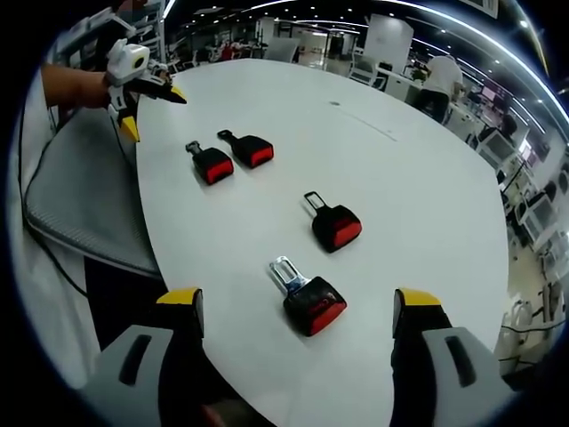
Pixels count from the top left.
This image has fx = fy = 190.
[request] depth of pixel (262, 275)
[reply] 20.4 cm.
[request] What's the length of the vector from pixel (292, 92) to pixel (296, 277)?
[reply] 65.8 cm.
[request] What is the Euclidean distance between pixel (262, 275) and pixel (181, 175)?
[reply] 23.4 cm.
[request] distance pixel (196, 232) and pixel (379, 240)
[reply] 25.4 cm.
[request] I'd like the distance from the camera to pixel (313, 211).
[reply] 27.1 cm.
[request] What distance separates pixel (196, 232) from the camera?
[reply] 22.9 cm.
[request] If I'm looking through this camera, how far away is pixel (296, 277)?
[reply] 20.5 cm.
